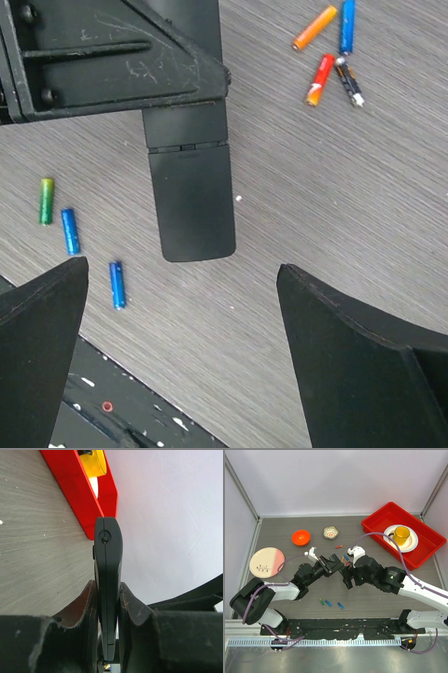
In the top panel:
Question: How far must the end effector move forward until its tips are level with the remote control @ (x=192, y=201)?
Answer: I'd say 3.7 centimeters.

